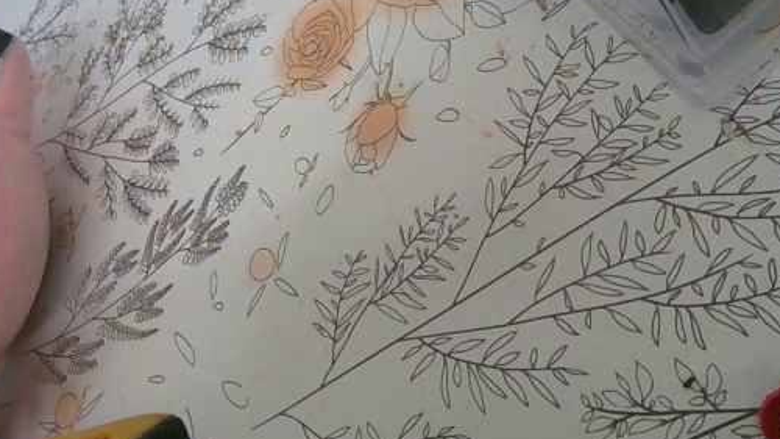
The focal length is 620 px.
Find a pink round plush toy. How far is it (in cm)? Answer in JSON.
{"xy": [13, 189], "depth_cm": 18.2}
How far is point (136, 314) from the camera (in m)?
0.186
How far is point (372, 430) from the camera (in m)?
0.138
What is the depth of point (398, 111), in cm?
15.5
